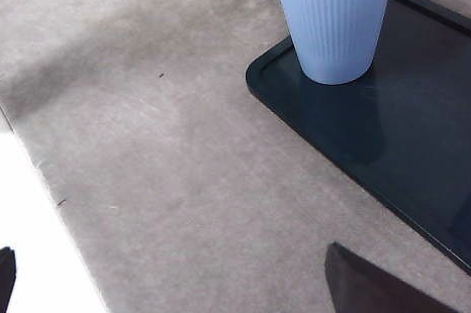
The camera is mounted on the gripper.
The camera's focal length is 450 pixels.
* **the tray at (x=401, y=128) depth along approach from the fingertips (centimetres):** 21
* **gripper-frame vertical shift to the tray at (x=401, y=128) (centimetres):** down by 3
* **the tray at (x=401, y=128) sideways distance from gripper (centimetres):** right by 17
